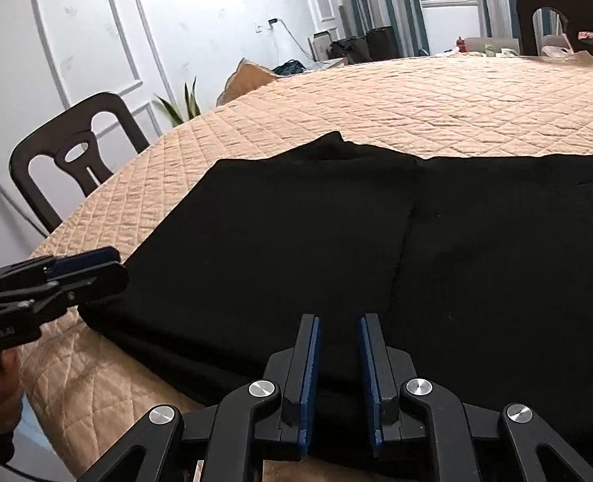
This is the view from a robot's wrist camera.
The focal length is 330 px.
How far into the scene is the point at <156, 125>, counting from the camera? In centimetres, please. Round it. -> 156 centimeters
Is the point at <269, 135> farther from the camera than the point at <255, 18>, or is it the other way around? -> the point at <255, 18>
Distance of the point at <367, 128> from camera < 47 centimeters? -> yes
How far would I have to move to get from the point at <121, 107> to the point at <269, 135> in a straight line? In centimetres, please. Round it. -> 62 centimeters
